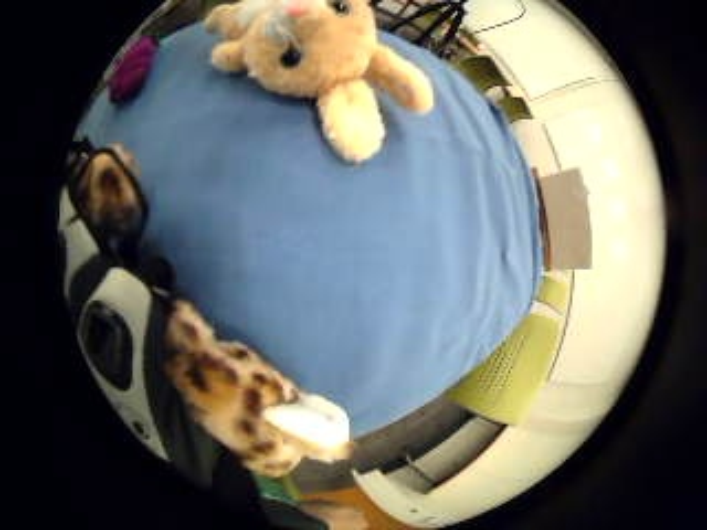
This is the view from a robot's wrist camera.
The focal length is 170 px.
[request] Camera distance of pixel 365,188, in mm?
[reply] approximately 90 mm
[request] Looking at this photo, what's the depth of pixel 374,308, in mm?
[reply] approximately 93 mm
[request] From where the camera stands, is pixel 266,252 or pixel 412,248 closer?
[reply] pixel 266,252
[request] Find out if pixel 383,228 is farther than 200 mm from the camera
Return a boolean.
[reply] false
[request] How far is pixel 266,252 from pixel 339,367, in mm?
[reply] approximately 76 mm
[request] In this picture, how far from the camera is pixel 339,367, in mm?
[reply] approximately 87 mm
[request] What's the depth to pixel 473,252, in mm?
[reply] approximately 133 mm
